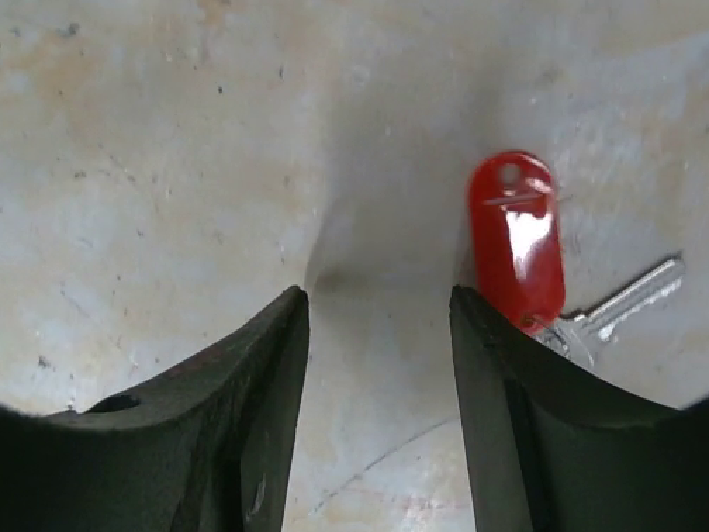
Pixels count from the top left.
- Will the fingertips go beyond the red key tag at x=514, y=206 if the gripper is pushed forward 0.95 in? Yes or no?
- yes
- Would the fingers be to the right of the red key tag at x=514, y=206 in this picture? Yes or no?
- no
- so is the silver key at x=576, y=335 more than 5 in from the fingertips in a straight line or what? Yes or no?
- no
